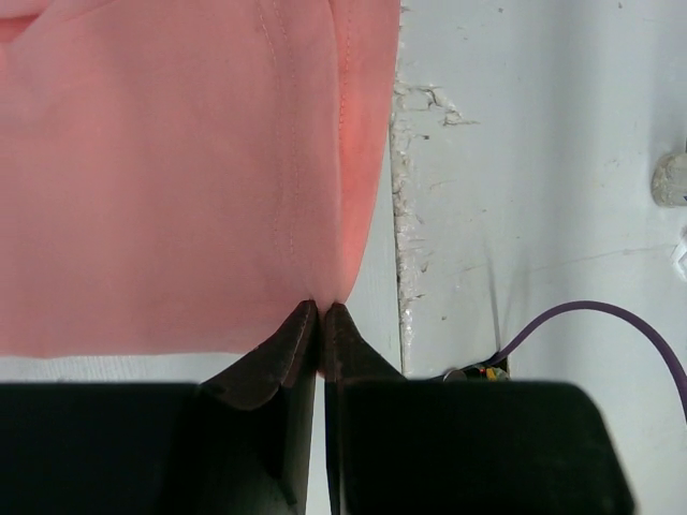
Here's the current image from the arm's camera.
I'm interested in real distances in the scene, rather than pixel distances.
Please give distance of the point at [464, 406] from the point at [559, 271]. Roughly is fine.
18 inches
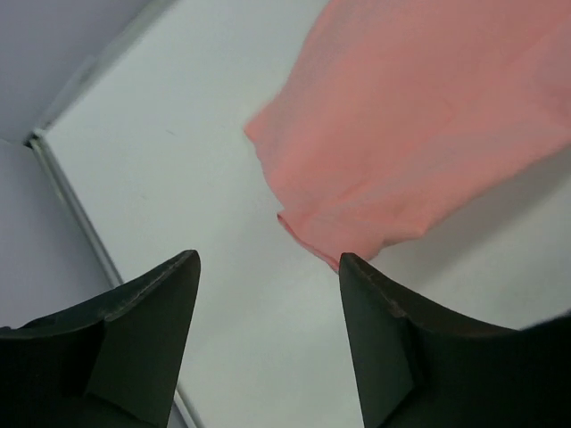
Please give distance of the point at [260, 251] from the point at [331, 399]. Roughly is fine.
8 inches
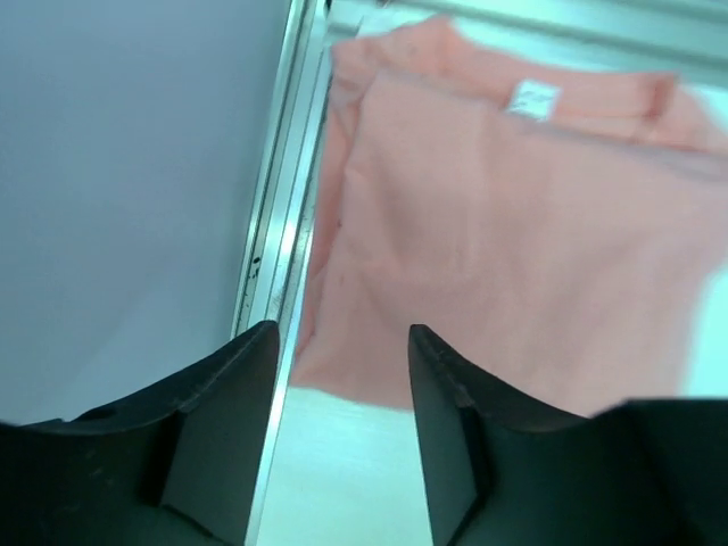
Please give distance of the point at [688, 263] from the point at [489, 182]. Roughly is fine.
6 inches
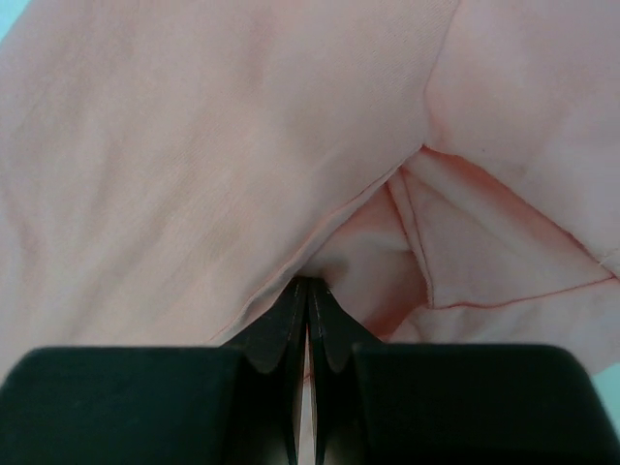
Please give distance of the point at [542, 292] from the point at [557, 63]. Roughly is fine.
3 inches
